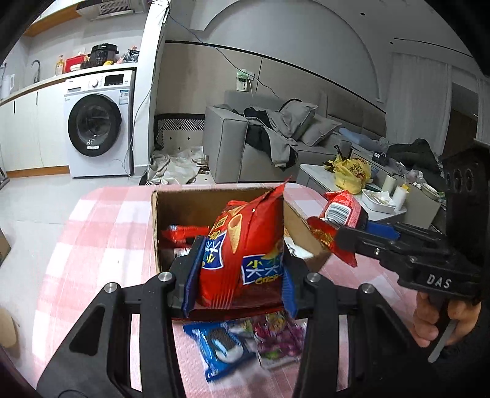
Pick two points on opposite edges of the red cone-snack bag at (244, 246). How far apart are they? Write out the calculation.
True size ~ 4.0 cm
Edges: (205, 245), (282, 247)
Apparent size = sqrt((282 - 205)**2 + (247 - 245)**2) = 77 px
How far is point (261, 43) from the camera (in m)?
2.356
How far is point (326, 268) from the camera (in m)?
0.428
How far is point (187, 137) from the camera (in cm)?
278.4
